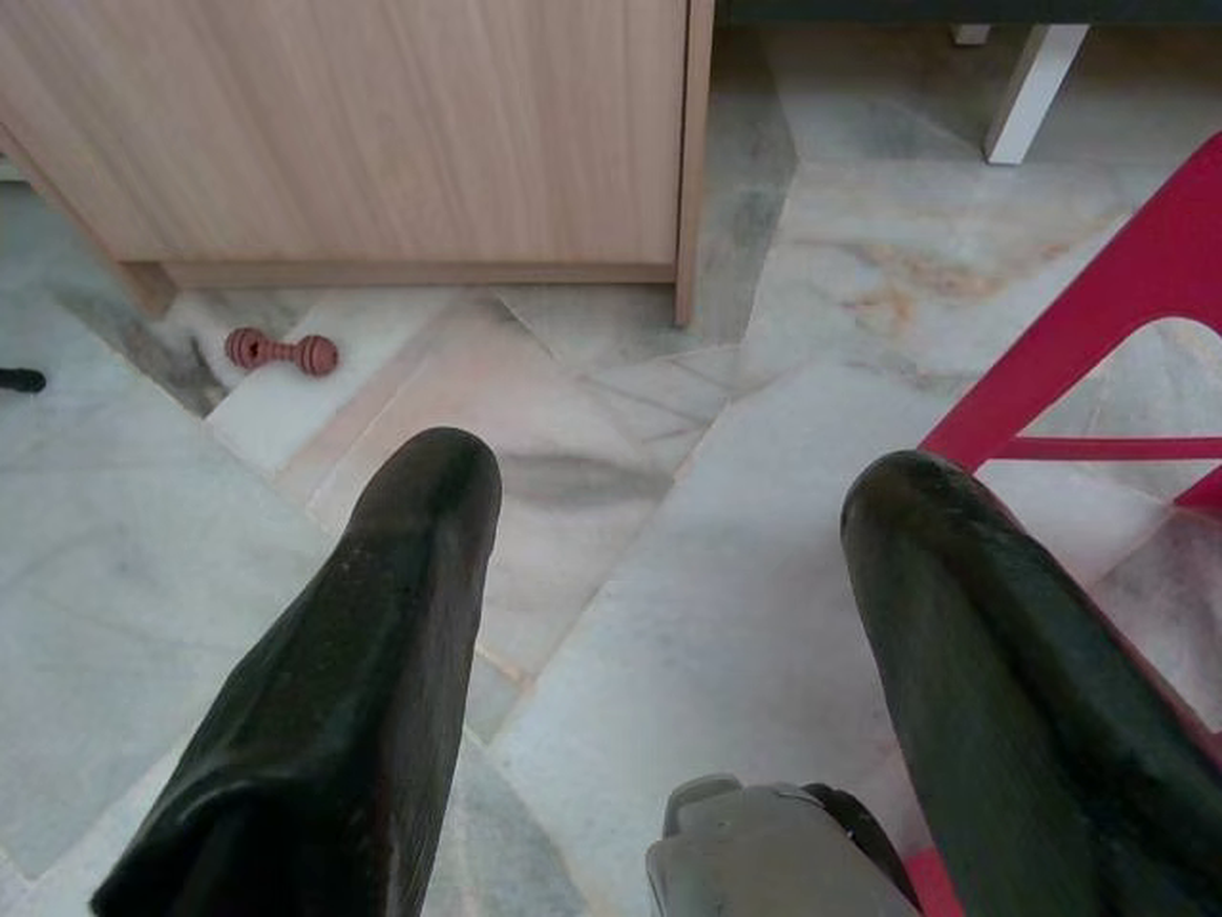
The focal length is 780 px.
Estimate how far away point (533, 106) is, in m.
0.604
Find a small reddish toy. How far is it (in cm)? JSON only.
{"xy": [316, 354], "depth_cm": 78.6}
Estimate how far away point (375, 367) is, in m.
0.806
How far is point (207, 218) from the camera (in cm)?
72.3
